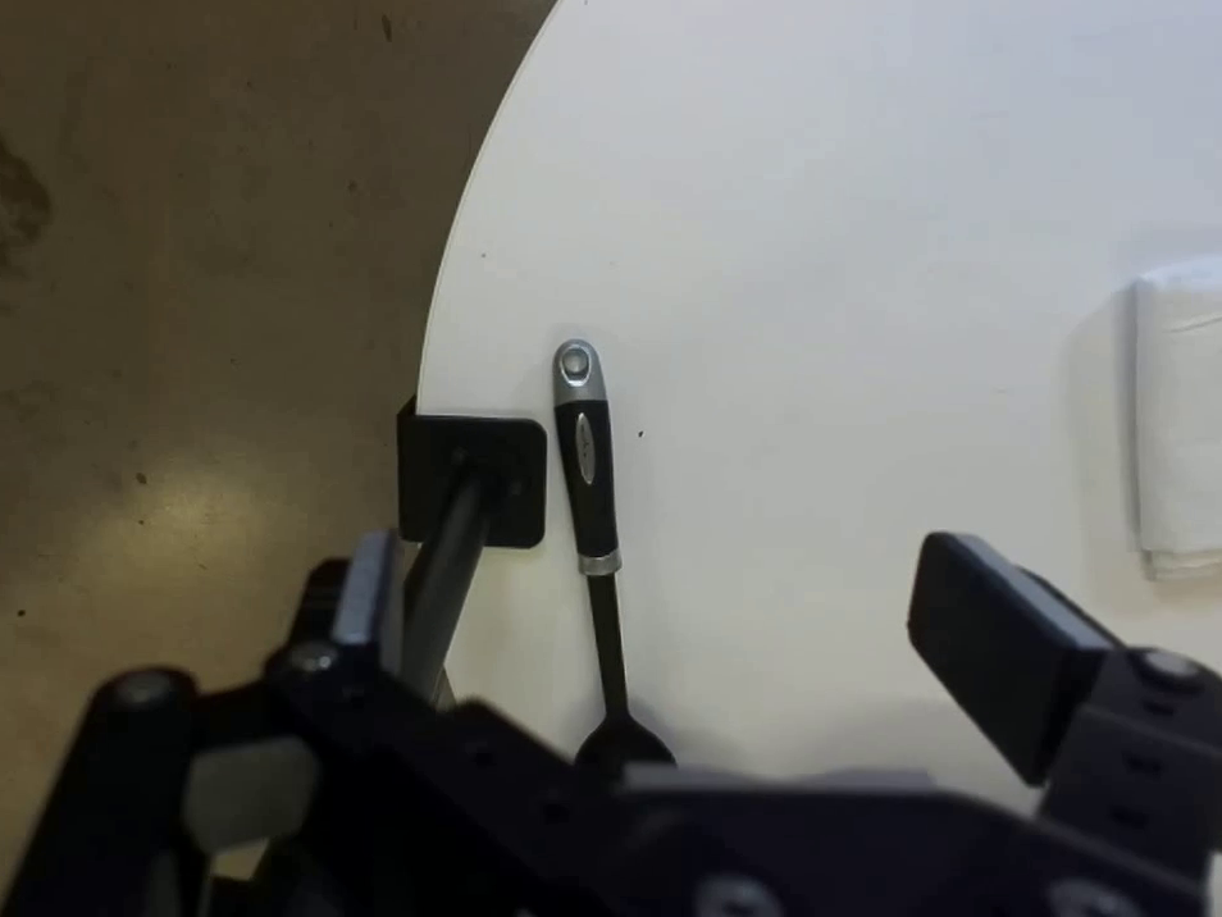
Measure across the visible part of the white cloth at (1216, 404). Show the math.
True span ~ 16.1 cm
Edge pixels: (1214, 256), (1219, 566)
Apparent span = sqrt((1219 - 1214)**2 + (566 - 256)**2) = 310 px
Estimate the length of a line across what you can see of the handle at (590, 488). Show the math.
True span ~ 13.2 cm
Edge pixels: (574, 339), (600, 575)
Apparent span = sqrt((600 - 574)**2 + (575 - 339)**2) = 237 px
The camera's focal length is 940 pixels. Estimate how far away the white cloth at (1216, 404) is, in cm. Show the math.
Depth = focal length * true span / apparent span = 940 * 16.1 / 310 = 48.8 cm
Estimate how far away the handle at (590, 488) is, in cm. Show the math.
Depth = focal length * true span / apparent span = 940 * 13.2 / 237 = 52.4 cm
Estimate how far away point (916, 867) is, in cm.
8.5
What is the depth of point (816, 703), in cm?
55.1
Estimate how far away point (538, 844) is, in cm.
8.0
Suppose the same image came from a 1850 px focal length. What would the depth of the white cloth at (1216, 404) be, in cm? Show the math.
Depth = focal length * true span / apparent span = 1850 * 16.1 / 310 = 96.1 cm
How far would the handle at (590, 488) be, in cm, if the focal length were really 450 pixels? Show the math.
Depth = focal length * true span / apparent span = 450 * 13.2 / 237 = 25.1 cm
